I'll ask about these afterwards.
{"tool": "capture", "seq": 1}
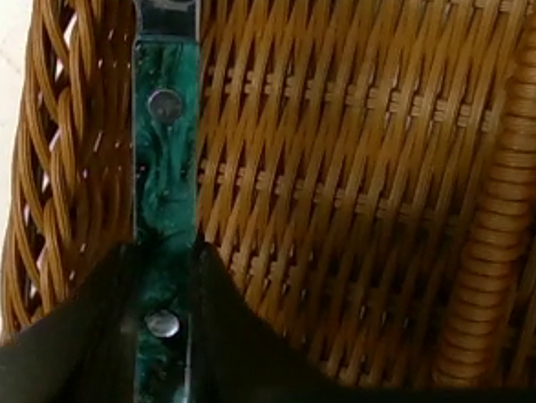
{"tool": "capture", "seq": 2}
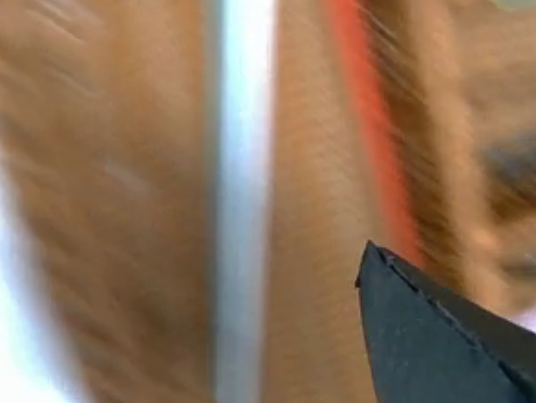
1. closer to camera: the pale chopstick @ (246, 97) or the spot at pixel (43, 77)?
The spot at pixel (43, 77)
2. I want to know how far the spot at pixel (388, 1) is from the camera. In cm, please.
23.5 centimeters
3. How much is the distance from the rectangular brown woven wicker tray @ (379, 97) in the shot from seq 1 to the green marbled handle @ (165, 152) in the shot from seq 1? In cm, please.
7.6 centimeters
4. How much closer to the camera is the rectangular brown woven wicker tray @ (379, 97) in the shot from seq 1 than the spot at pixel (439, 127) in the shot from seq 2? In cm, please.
4.3 centimeters
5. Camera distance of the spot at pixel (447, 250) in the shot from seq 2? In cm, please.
25.4 centimeters
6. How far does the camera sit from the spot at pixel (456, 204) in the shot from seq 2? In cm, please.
23.2 centimeters
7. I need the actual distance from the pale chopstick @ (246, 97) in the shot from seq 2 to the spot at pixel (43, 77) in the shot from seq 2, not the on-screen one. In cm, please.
7.4 centimeters
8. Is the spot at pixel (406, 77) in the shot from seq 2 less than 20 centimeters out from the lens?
No
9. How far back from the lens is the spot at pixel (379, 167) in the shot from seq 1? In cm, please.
18.7 centimeters
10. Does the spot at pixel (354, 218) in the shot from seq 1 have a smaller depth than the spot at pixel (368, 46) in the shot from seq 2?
Yes
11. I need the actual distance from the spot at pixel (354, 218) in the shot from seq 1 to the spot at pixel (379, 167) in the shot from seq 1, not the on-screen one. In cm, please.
1.6 centimeters
